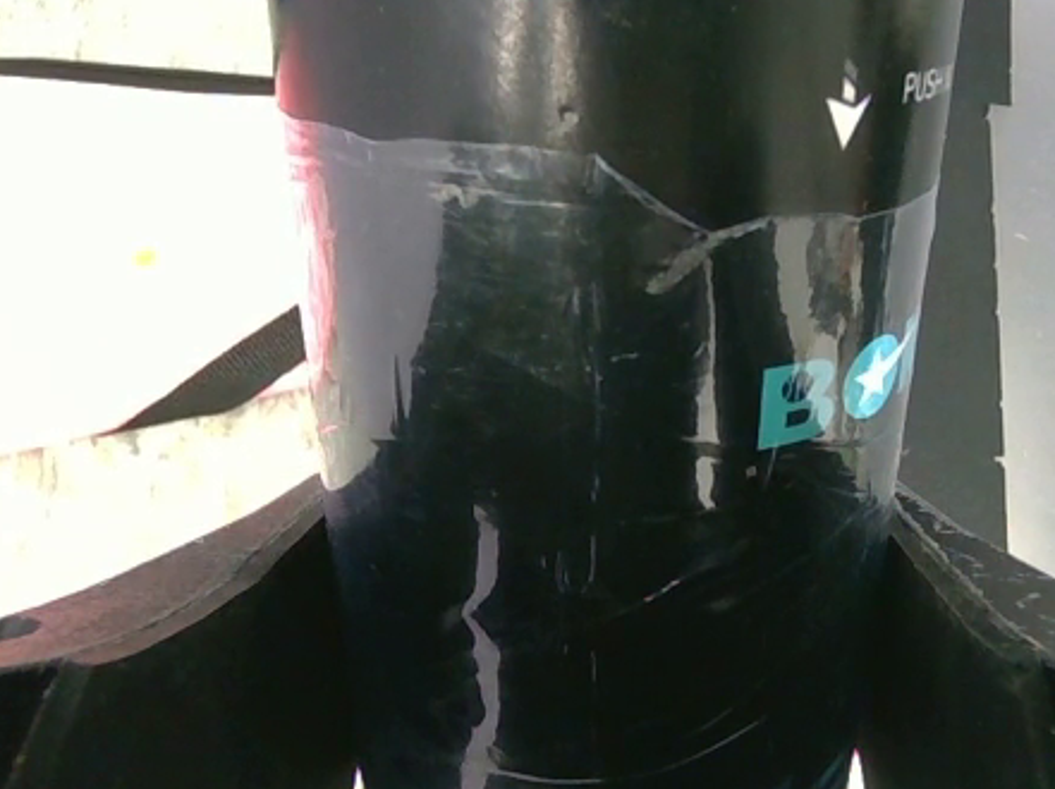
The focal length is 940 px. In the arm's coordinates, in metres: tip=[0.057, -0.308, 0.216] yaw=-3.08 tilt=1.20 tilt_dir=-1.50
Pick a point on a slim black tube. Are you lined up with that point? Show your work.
Slim black tube: pixel (592, 376)
Spot straight below the gripper: (622, 468)
Error right in the image: about 0.003 m
Error up in the image: about -0.008 m (measured in the arm's xy plane; from this camera angle, the point appears above the landing spot)
Image right, in the arm's axes = (cos(yaw), sin(yaw)) = (cos(-3.08), sin(-3.08)) = (-0.998, -0.062)
Image up, in the arm's axes = (-sin(yaw), cos(yaw)) = (0.062, -0.998)
Move = error right * image right + error up * image up = 0.003 * (-0.998, -0.062) + (-0.008) * (0.062, -0.998) = (-0.003, 0.008) m
Target = tip + move = (0.057, -0.308) + (-0.003, 0.008) = (0.054, -0.300) m
Distance to move = sqrt((-0.003)^2 + 0.008^2) = 0.009 m
Lined up (within 0.02 m)? 0.009 < 0.02, so yes
